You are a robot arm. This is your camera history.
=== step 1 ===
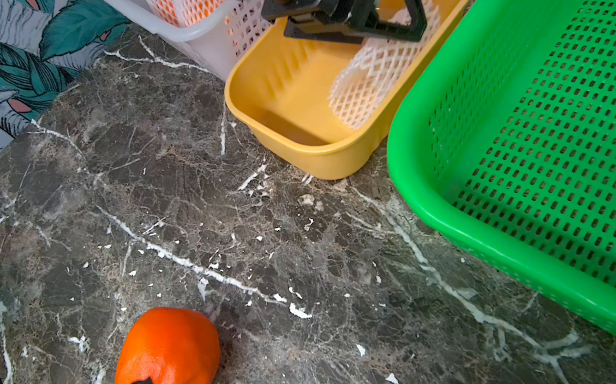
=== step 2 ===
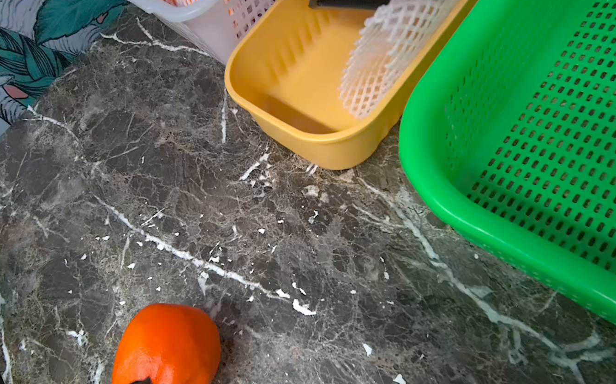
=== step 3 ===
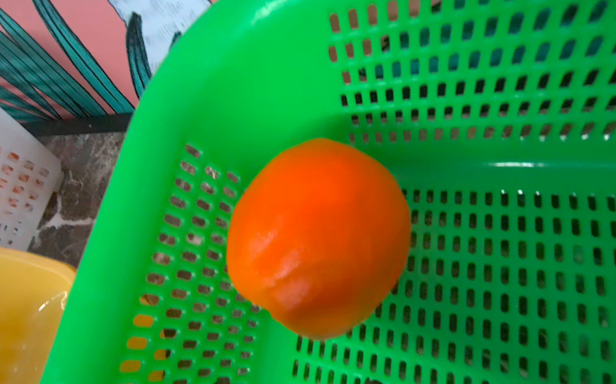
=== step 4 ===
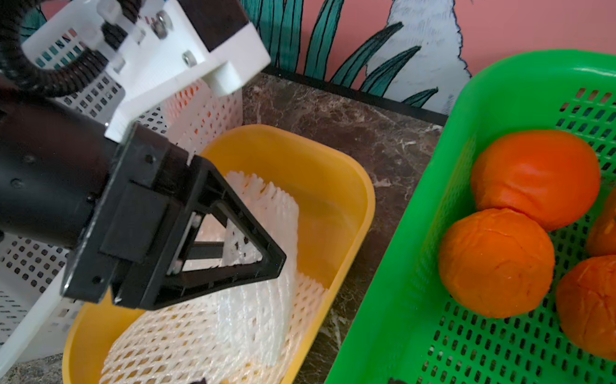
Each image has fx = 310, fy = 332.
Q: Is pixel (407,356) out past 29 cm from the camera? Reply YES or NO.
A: NO
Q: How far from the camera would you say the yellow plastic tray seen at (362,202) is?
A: 24.9 cm
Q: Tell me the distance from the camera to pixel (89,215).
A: 11.5 cm
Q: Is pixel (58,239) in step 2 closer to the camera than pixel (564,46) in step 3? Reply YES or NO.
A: NO
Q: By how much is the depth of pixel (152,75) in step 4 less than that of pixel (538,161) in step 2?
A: 12.3 cm
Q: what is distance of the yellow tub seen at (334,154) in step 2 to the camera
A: 26.0 cm
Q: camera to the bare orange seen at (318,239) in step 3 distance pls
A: 10.4 cm
